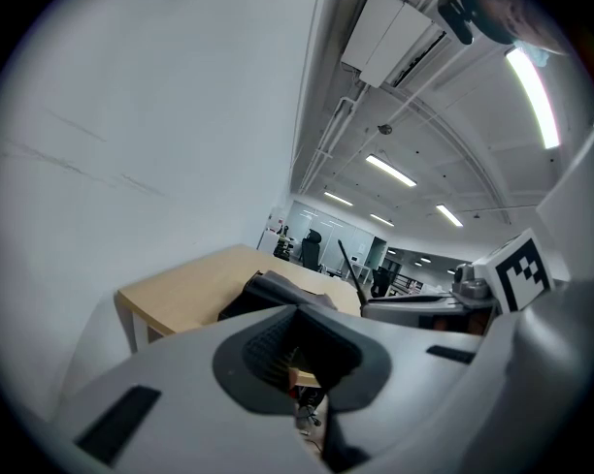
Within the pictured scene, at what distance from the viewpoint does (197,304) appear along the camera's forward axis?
0.946 ft

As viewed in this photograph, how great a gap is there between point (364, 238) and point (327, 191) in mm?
2022

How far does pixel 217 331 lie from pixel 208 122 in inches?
18.75

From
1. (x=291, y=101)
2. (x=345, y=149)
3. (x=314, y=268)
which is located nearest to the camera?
(x=291, y=101)

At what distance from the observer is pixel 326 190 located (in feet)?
15.120

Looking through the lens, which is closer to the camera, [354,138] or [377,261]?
[354,138]

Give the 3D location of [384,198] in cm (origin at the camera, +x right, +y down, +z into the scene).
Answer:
(292.7, -129.1, 438.7)

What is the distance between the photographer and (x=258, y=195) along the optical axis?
120.7cm

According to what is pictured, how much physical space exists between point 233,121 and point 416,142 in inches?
131.88

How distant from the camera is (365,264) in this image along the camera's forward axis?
15.756 feet

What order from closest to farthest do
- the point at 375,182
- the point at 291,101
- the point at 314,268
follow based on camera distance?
1. the point at 291,101
2. the point at 314,268
3. the point at 375,182

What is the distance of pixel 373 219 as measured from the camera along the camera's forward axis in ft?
15.512

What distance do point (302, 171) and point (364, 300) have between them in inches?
165.75

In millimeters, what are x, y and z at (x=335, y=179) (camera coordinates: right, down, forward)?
(1283, -1912, 4619)

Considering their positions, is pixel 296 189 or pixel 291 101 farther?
pixel 296 189

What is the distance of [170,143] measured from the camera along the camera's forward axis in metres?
0.223

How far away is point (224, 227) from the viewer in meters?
0.747

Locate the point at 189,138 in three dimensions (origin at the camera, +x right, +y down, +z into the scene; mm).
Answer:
(-263, -245, 269)

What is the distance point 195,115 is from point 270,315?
1.445 ft

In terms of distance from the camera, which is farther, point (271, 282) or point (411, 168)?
point (411, 168)

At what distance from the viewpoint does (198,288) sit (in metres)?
0.352

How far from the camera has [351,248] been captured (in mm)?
4698

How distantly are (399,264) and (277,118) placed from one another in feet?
19.126
